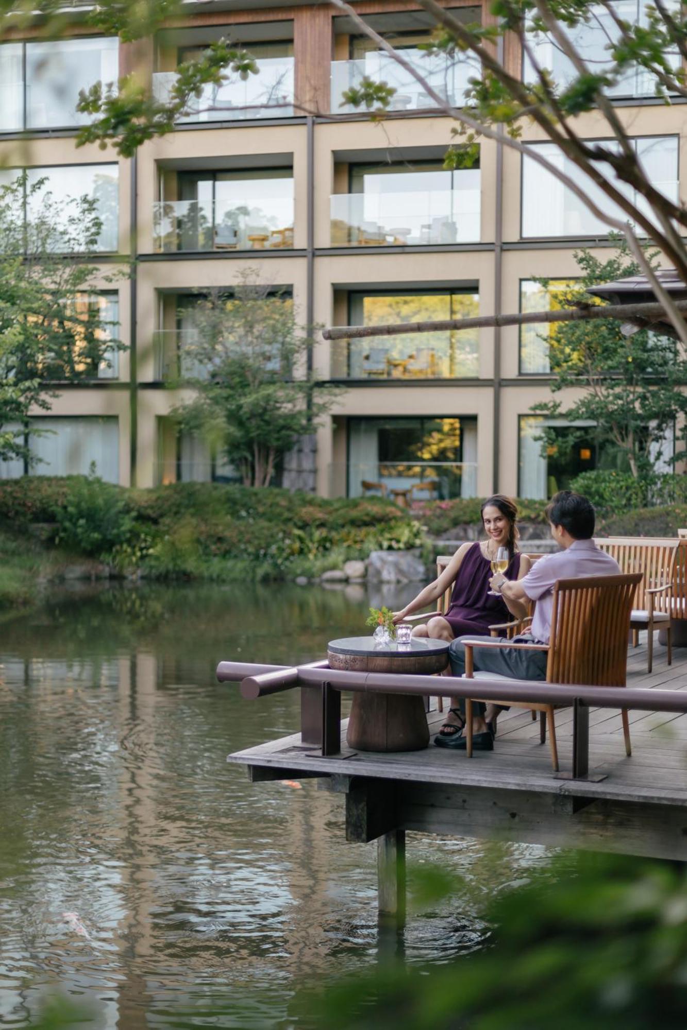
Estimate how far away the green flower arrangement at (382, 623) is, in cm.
659.8
